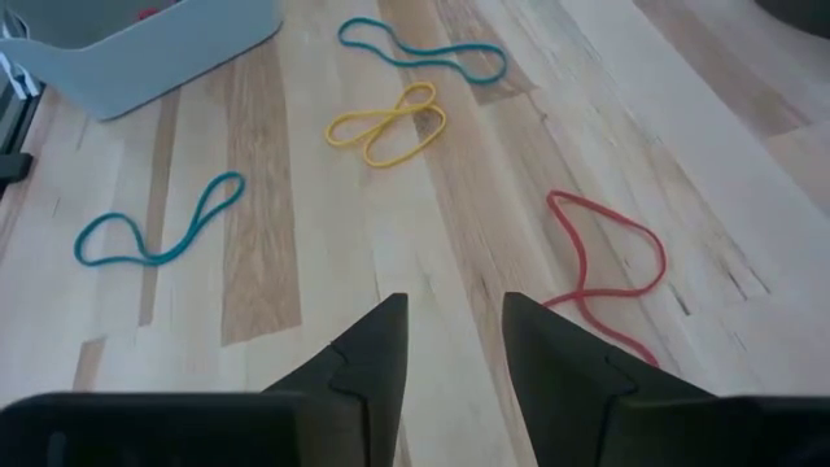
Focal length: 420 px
Q: What is the Euclidean distance from the gripper fingertips to the pale grey bin at x=113, y=73, in cm? Roughly is fine. Leave out the unit.
A: 34
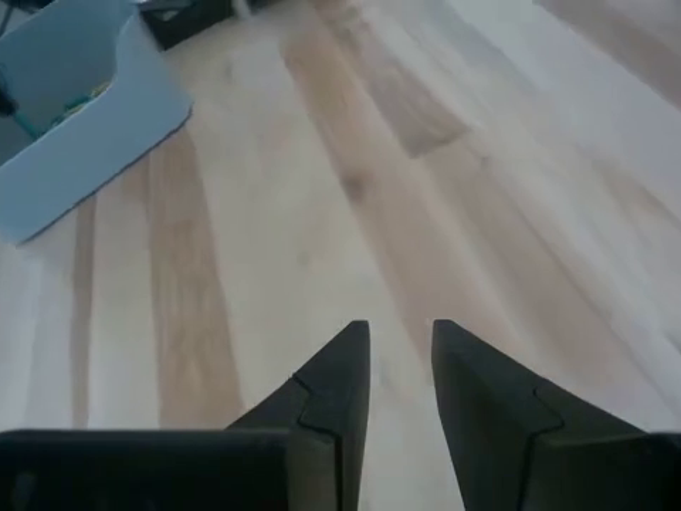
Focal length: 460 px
Q: What is the Euclidean distance from the gripper fingertips to the pale grey bin at x=10, y=179, in cm? Roughly is fine. Leave out the unit.
A: 33
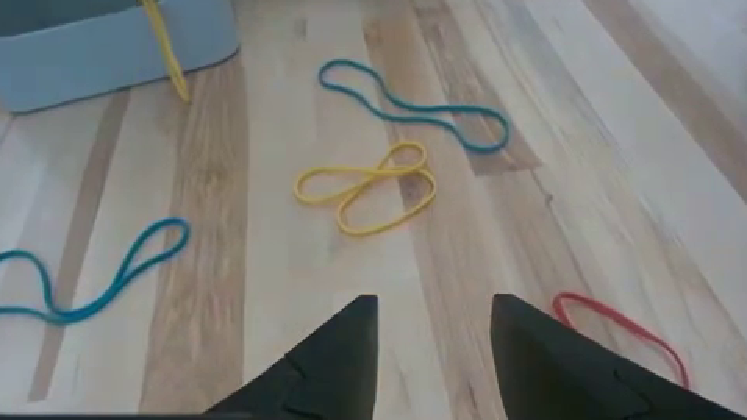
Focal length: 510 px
Q: What is the Euclidean distance from the gripper fingertips to the pale grey bin at x=47, y=35, in cm? Roughly is fine. Leave out the unit.
A: 34
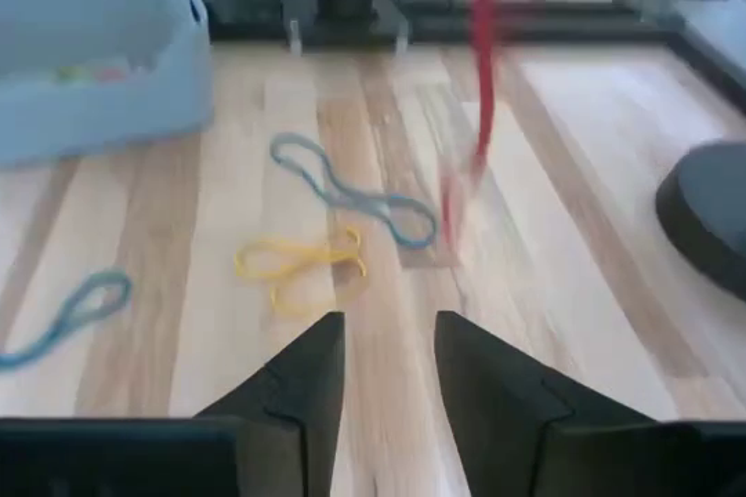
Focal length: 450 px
Q: What is the Euclidean distance from the gripper fingertips to the pale grey bin at x=20, y=118, in cm? Roughly is fine. Leave out the unit.
A: 31
